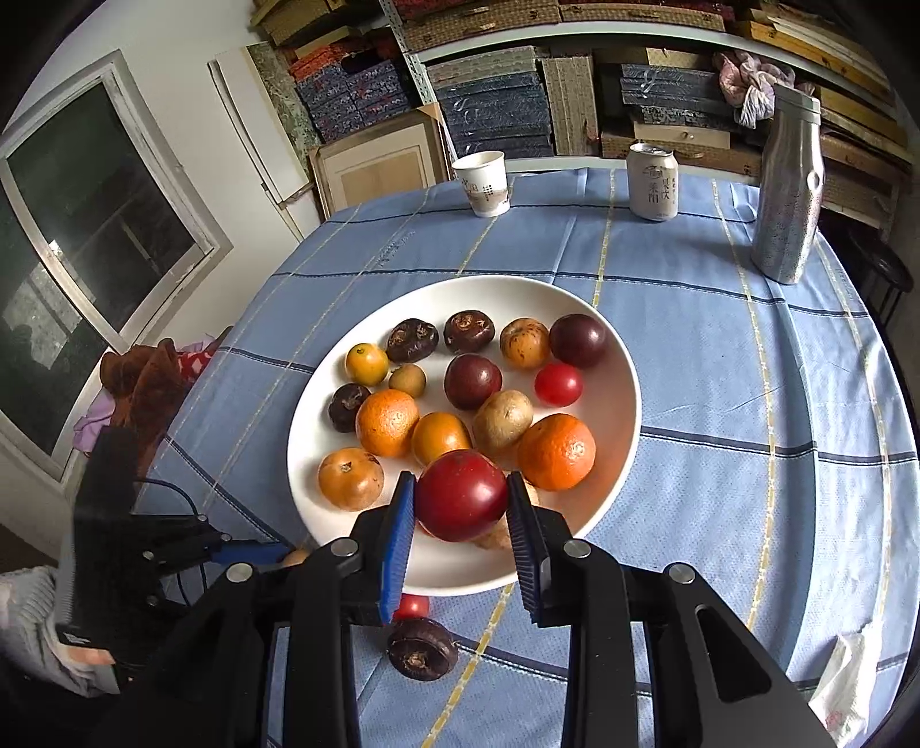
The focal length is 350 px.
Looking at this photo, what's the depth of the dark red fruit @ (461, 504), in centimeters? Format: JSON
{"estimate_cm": 10.5}
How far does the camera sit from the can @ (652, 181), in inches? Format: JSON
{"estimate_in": 12.2}
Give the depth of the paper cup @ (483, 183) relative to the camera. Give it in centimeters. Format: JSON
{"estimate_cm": 40.5}
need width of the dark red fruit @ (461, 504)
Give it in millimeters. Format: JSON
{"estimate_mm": 28}
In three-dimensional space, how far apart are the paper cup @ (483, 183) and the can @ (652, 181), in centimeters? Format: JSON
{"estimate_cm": 21.6}
